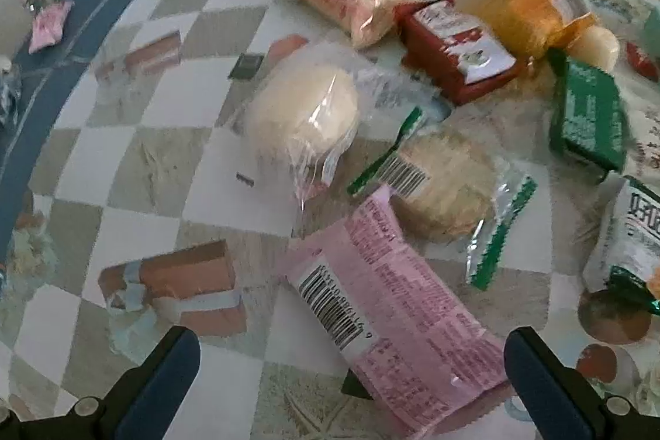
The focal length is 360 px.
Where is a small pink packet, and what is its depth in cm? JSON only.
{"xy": [411, 343], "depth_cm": 11.8}
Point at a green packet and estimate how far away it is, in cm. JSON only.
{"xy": [587, 129], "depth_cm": 15.6}
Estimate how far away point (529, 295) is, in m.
0.157
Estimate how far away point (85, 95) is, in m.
0.236
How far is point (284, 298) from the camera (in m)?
0.167
